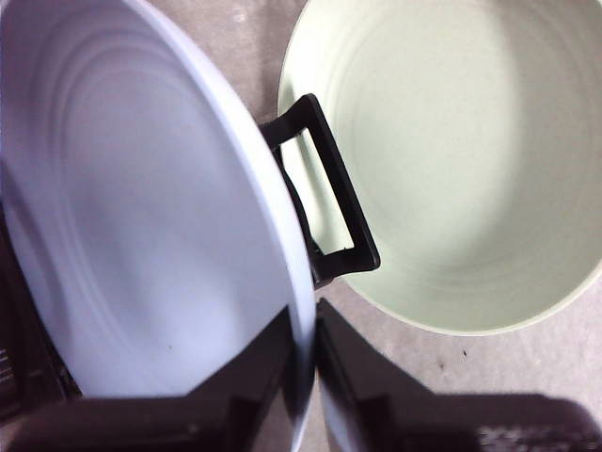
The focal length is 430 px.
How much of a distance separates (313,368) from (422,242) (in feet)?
0.522

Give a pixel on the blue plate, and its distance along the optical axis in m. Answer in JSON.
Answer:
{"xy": [142, 227], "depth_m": 0.171}

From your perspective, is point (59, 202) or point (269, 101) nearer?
point (59, 202)

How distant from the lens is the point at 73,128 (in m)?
0.173

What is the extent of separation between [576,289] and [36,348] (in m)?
0.260

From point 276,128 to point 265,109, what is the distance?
55 mm

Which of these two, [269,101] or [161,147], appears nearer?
[161,147]

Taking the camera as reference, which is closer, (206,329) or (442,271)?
(206,329)

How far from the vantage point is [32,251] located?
0.220 metres

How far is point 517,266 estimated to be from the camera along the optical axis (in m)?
0.205

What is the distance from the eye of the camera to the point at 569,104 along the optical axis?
182mm

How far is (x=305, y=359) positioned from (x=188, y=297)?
0.076m

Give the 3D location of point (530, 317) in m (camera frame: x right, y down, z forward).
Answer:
(0.099, 0.041, 0.192)

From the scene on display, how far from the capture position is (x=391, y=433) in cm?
5.2

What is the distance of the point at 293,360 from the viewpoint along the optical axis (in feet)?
0.336

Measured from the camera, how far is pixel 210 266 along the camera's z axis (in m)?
0.156

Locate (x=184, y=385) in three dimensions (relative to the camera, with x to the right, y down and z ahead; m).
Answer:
(-0.051, 0.066, 0.179)

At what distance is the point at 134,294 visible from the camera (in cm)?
18.7
